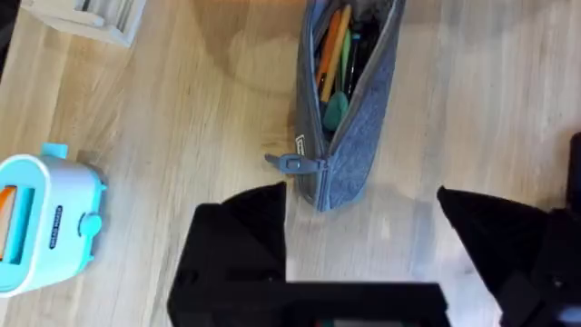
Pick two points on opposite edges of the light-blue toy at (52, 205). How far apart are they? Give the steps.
Actual size ≈ 14.6 cm
Edges: (52, 143), (52, 283)
Size in the image = 283 - 143 = 140 px
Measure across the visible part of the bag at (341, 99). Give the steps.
Actual size ≈ 9.4 cm
Edges: (297, 87), (385, 111)
Size in the image = √((385 - 297)² + (111 - 87)²) = 91 px
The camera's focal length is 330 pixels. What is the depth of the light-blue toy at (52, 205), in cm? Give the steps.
Distance from the camera = focal length · actual size / size in the image = 330 · 14.6 / 140 = 34.4 cm
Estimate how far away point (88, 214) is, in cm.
36.8
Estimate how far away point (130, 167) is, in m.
0.407
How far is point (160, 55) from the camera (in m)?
0.419
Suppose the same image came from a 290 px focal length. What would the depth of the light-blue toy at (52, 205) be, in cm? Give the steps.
Distance from the camera = focal length · actual size / size in the image = 290 · 14.6 / 140 = 30.2 cm
